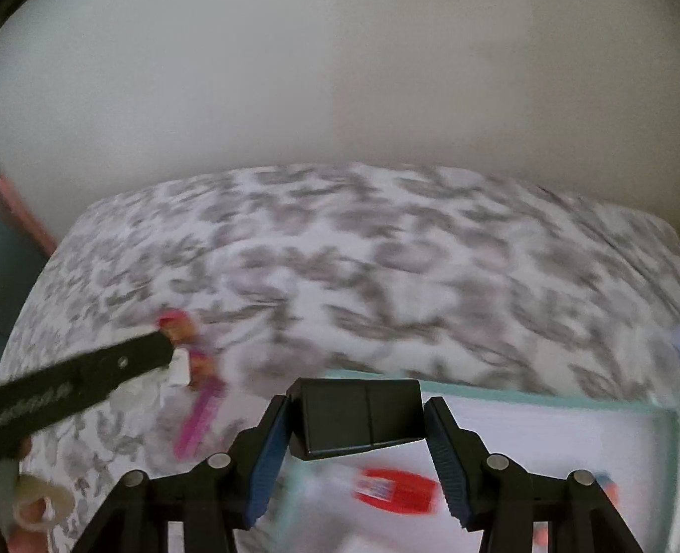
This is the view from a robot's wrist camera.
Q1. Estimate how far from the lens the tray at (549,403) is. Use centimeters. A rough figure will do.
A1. 16

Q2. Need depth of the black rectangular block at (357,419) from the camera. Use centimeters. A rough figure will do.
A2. 10

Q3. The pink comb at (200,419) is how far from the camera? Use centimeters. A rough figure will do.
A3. 22

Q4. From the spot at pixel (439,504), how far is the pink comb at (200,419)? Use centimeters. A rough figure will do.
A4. 20

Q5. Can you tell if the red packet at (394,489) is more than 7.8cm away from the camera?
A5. yes

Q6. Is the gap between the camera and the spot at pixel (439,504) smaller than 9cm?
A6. no

